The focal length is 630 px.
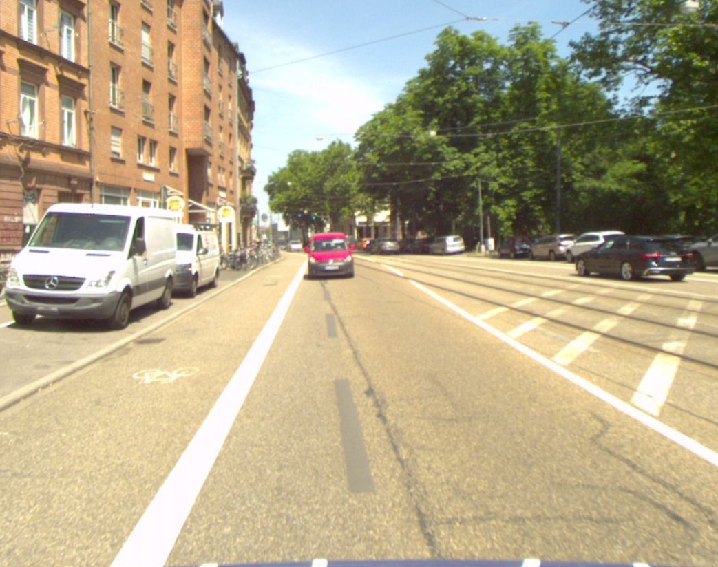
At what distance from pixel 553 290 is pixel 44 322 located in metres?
14.1

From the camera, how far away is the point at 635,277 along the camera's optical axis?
64.1 ft

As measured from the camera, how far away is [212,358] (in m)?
9.24

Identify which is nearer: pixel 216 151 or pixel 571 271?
pixel 571 271

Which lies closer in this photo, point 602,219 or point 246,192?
point 602,219

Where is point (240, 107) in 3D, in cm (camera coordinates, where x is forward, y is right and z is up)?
(4769, -942, 1384)

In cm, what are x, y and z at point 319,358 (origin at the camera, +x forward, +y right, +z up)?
(906, -61, -106)

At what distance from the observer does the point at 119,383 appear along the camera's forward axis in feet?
25.7

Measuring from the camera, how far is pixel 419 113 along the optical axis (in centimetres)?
5187

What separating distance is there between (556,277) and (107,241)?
17.4 metres

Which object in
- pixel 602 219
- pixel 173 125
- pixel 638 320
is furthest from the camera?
pixel 602 219

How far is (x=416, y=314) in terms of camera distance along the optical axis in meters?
13.9

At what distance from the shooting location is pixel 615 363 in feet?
27.2

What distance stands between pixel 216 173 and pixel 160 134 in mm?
9277

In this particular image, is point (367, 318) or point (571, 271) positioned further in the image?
point (571, 271)

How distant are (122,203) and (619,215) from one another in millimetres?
30982

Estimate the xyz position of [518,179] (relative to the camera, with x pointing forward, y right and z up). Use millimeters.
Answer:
(53660, 13293, 8927)

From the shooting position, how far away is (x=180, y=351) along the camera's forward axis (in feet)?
32.9

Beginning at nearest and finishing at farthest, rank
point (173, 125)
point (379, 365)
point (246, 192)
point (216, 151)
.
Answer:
point (379, 365), point (173, 125), point (216, 151), point (246, 192)

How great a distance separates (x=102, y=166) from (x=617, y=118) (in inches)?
1122

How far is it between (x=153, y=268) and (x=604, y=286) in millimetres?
14015

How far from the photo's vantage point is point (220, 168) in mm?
41004

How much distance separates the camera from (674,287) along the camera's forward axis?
1828 cm
